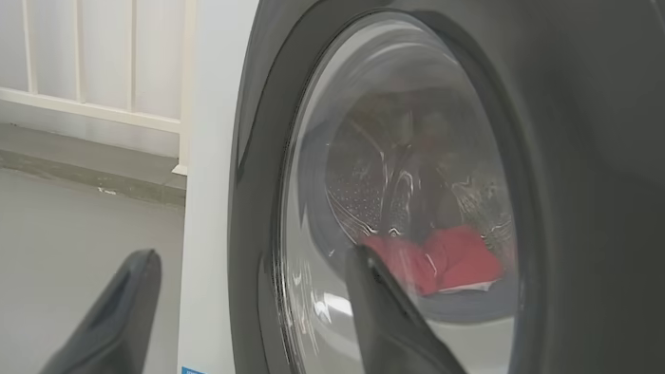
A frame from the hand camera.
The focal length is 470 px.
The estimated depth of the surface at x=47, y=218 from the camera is 1.23 m.
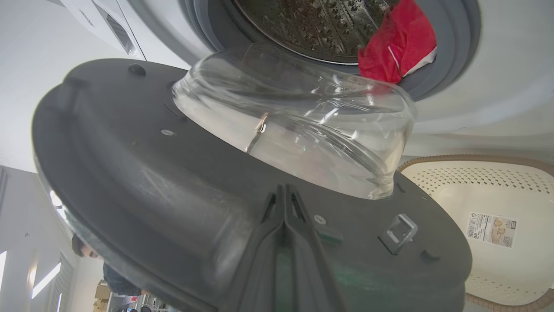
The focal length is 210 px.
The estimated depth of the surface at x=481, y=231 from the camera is 0.41 m.
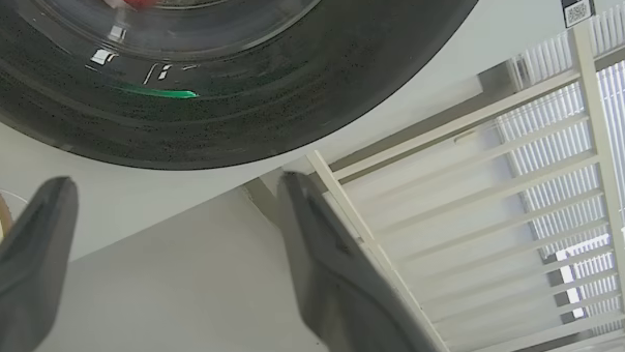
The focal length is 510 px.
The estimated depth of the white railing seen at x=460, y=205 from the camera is 2.06 m.
